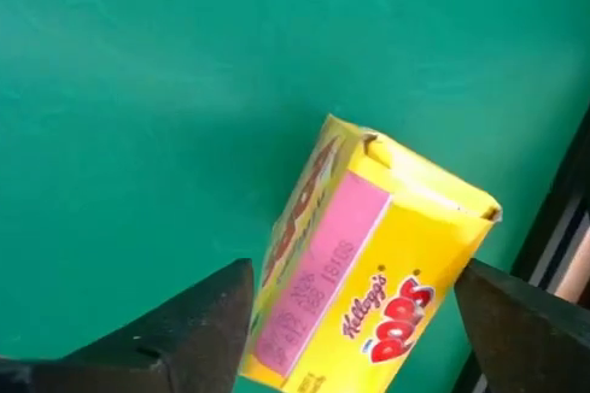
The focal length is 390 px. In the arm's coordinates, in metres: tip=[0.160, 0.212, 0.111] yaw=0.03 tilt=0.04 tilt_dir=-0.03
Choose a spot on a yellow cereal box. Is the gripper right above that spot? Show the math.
Yellow cereal box: pixel (364, 281)
Where the gripper would land: (365, 278)
Gap right in the image ≈ -0.001 m
Gap up in the image ≈ 0.002 m
Image right, in the arm's axes = (cos(yaw), sin(yaw)) = (cos(0.03), sin(0.03)) = (1.000, 0.030)
Image up, in the arm's axes = (-sin(yaw), cos(yaw)) = (-0.030, 1.000)
Move = gap right × image right + gap up × image up = -0.001 × (1.000, 0.030) + 0.002 × (-0.030, 1.000) = (-0.001, 0.002) m
New position = tip + move = (0.160, 0.212) + (-0.001, 0.002) = (0.159, 0.214) m
Distance to move = √((-0.001)² + 0.002²) = 0.002 m
Lined up (within 0.02 m)? 0.002 < 0.02, so yes
